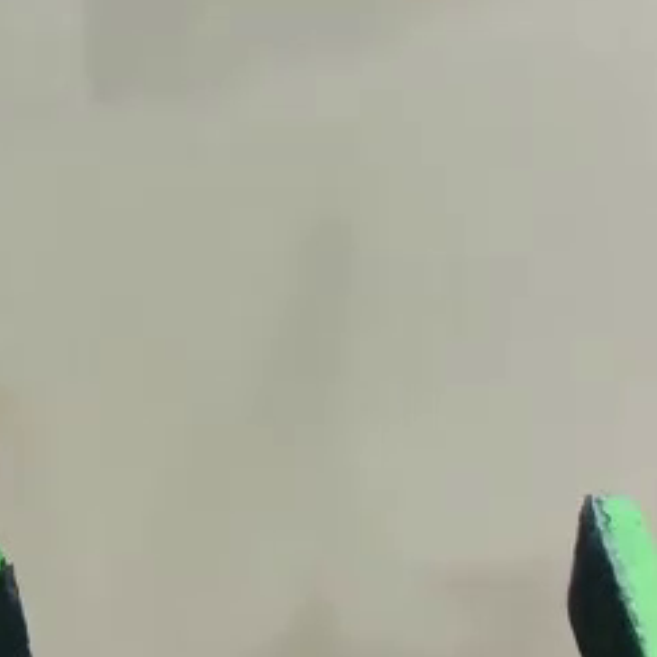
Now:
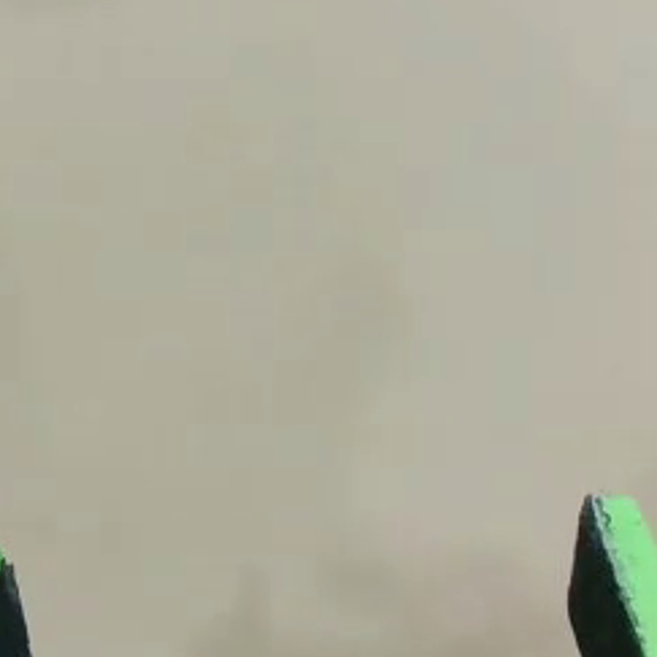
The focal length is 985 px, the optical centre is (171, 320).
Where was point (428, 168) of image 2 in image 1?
[513, 269]
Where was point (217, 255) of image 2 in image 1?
[311, 365]
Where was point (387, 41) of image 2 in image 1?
[467, 140]
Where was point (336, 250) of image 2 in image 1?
[427, 356]
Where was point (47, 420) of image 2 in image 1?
[151, 533]
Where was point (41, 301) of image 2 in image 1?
[140, 416]
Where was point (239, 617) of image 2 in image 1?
out of view
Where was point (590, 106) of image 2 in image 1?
out of view
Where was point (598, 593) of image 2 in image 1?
on the gripper
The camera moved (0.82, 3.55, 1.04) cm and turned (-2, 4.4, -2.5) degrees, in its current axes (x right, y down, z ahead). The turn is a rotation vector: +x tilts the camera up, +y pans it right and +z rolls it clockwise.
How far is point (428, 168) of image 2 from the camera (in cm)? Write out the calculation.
Same point in image 1: (513, 269)
Lens distortion: too large to triangulate
Depth ≈ 42.9 cm
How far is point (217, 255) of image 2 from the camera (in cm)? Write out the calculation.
Same point in image 1: (311, 365)
Lens distortion: small
Corrected for the turn = (311, 365) rotated by (2, -4.4, 2.5) degrees = (233, 335)
Parallax in y = 335 - 255 = 80 px
Pixels from centre = 335 - 320 = 15 px
Depth = (focal length * move down - pixels from centre * move ahead) / parallax = (985 * 3.55 - 15 * 1.04) / 80 = (3496.75 - 15.6) / 80 = 3481.15 / 80 = 43.5 cm
